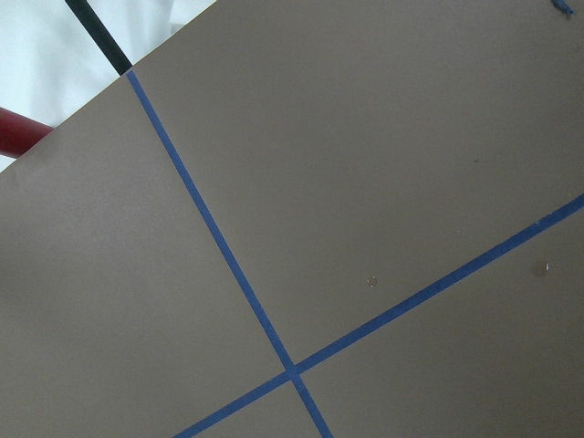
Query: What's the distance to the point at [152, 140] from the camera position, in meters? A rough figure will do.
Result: The camera is 0.49 m from the point at [152, 140].
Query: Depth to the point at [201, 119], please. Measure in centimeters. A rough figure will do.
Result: Estimated at 48 cm.
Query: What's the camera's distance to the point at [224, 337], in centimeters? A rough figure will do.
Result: About 44 cm.
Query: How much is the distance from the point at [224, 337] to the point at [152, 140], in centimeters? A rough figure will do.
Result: 24 cm or so.
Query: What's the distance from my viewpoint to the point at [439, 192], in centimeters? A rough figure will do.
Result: I'd say 40 cm.
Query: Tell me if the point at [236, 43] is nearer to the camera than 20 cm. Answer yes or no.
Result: no
